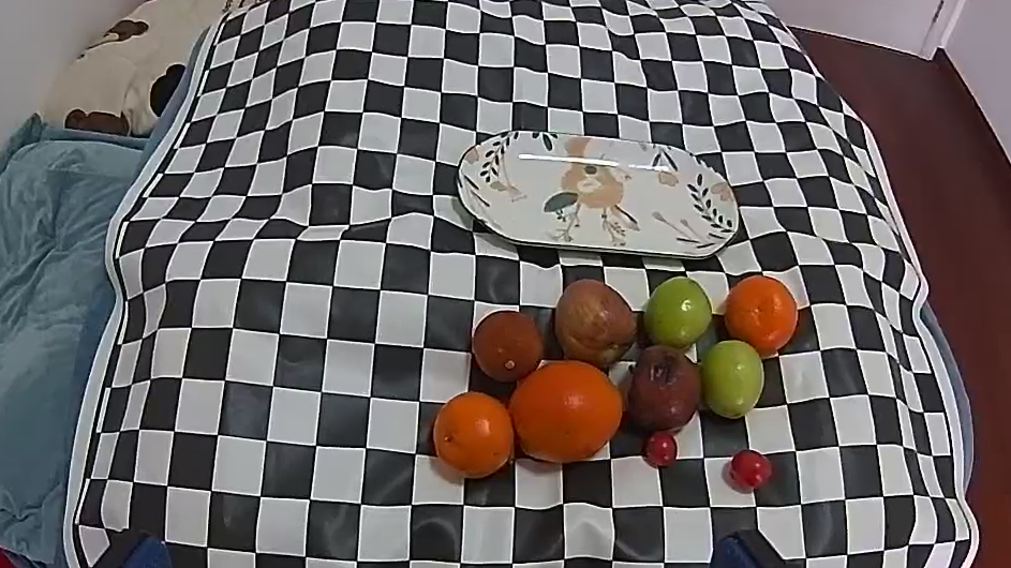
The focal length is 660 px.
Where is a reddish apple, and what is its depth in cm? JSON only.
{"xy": [593, 322], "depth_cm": 49.9}
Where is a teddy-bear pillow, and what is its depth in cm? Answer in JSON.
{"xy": [175, 11], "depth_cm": 120.6}
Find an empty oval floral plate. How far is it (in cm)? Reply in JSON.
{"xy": [598, 193], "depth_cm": 63.3}
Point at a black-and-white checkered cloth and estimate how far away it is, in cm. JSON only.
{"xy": [325, 279], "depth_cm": 54.0}
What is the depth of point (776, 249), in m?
0.570
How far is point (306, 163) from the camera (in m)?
0.616
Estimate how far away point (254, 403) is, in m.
0.510
